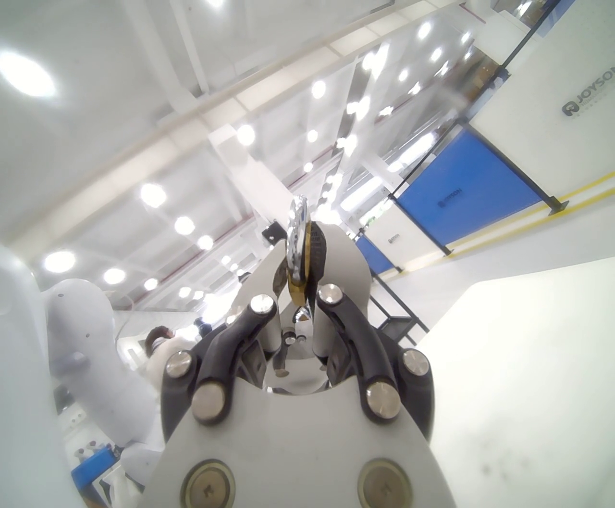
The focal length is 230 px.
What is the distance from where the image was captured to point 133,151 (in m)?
2.86

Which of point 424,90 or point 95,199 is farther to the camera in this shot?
point 424,90

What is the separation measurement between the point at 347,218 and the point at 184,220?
4.51 metres

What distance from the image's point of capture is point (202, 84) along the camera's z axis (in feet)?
9.86

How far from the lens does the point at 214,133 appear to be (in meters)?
2.90

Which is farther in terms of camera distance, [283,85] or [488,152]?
[283,85]

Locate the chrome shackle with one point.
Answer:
[298,222]

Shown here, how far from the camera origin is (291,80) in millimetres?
3206

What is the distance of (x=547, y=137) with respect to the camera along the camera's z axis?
1.53 meters

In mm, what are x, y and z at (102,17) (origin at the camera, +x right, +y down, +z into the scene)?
(-1877, -2101, 1922)

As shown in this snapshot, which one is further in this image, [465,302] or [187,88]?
[187,88]

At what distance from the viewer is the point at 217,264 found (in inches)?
256.63

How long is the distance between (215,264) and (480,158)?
242.41 inches

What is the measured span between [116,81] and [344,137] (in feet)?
15.32

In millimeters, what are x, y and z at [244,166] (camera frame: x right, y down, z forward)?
(-819, -1062, 3282)

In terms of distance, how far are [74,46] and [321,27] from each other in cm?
323.9

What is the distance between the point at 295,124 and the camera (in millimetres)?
4479

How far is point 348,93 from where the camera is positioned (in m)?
4.76
